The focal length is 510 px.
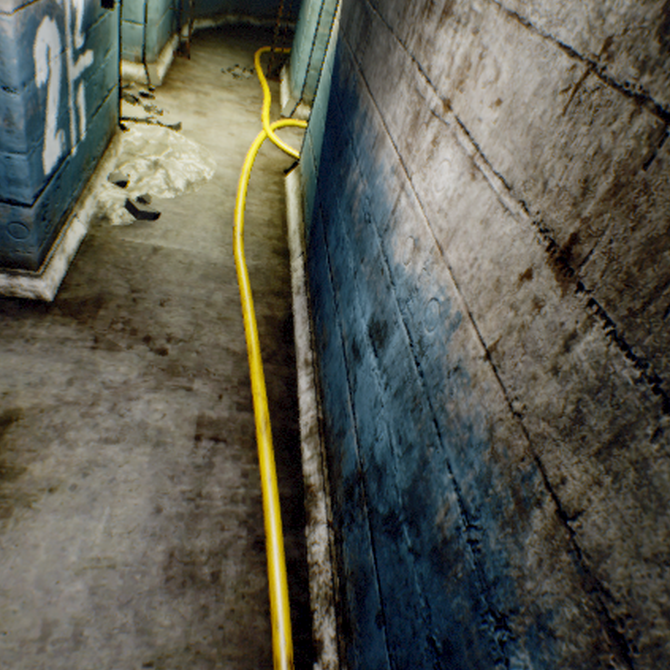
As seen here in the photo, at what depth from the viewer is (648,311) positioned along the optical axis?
2.81 feet

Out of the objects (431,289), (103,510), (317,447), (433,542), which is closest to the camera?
(433,542)

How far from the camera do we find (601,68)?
991mm

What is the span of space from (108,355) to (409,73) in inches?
88.1

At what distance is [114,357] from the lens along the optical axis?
299 centimetres

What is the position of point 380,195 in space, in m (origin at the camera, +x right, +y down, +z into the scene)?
(0.21, -0.66, 2.33)

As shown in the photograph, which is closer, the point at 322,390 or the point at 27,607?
the point at 27,607

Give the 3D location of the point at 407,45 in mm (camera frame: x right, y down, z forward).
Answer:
(331, -1327, 2217)

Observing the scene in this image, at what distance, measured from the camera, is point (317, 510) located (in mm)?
2547

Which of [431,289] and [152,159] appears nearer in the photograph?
[431,289]

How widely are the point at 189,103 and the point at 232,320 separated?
3.75 meters

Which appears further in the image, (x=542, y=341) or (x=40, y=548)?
(x=40, y=548)

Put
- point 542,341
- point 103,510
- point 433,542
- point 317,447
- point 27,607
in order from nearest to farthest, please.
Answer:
1. point 542,341
2. point 433,542
3. point 27,607
4. point 103,510
5. point 317,447

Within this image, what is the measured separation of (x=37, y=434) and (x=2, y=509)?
15.0 inches

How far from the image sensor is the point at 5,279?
3033mm

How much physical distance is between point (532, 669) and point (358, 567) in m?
1.07

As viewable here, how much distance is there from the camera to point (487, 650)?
120 cm

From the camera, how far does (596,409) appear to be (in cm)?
95

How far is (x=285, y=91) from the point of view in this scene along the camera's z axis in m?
6.80

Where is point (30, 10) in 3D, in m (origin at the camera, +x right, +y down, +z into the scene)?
(-1.44, -1.54, 2.31)

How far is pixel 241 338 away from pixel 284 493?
3.66 feet

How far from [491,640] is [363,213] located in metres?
1.93

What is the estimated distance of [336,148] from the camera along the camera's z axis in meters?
3.40
